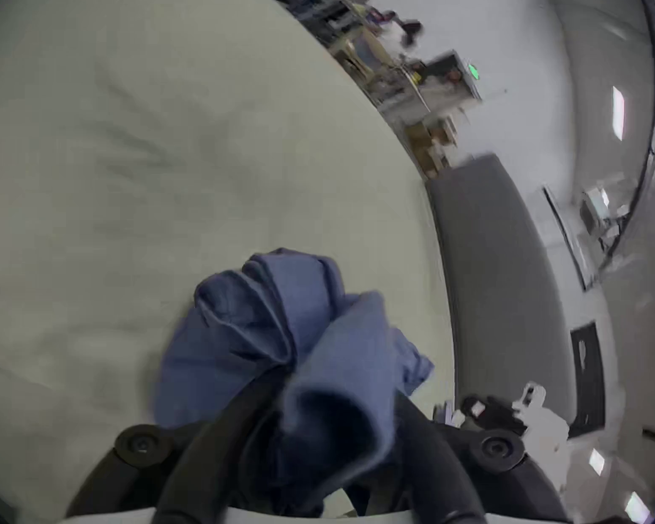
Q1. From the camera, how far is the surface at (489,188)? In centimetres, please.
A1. 103.5

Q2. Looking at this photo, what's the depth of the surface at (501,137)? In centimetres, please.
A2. 522.2

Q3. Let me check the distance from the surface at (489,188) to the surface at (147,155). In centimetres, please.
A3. 136.6

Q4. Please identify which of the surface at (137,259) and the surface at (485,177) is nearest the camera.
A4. surface at (137,259)

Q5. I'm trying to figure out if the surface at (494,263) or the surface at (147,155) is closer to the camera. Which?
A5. surface at (147,155)

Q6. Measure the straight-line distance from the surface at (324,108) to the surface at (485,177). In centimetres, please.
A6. 101.1

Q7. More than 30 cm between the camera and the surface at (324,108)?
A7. Yes.

